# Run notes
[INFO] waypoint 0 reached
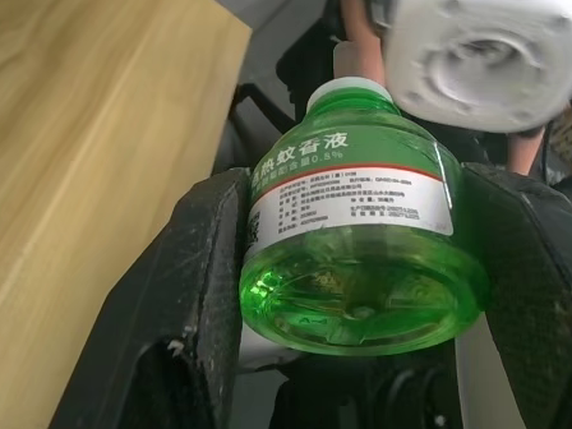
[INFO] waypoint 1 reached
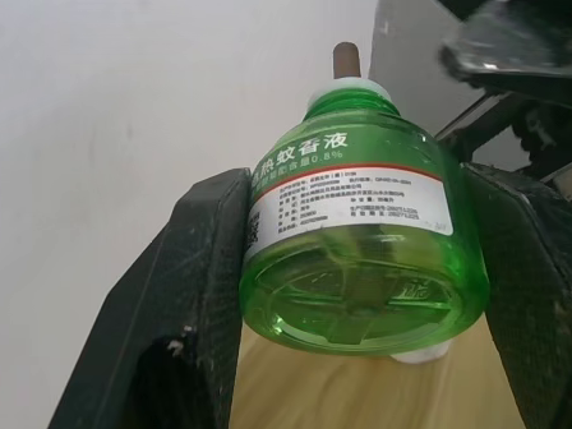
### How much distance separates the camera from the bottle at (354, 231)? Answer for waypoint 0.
73 millimetres, roughly.

